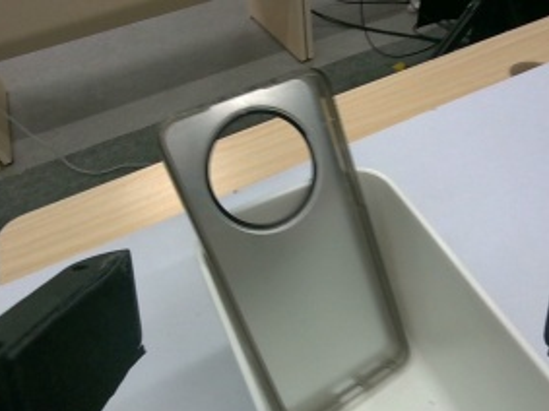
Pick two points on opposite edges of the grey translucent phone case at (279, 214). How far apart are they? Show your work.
True size ≈ 16.2 cm
Edge pixels: (237, 98), (346, 399)
Size in the image = √((346 − 237)² + (399 − 98)²) = 320 px
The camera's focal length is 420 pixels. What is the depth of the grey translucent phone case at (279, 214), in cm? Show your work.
Depth = focal length × true size ÷ size in the image = 420 × 16.2 ÷ 320 = 21.3 cm
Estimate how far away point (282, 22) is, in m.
1.732
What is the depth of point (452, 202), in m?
0.319
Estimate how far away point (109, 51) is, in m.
1.938
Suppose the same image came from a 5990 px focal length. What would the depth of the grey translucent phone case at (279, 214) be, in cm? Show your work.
Depth = focal length × true size ÷ size in the image = 5990 × 16.2 ÷ 320 = 303.2 cm
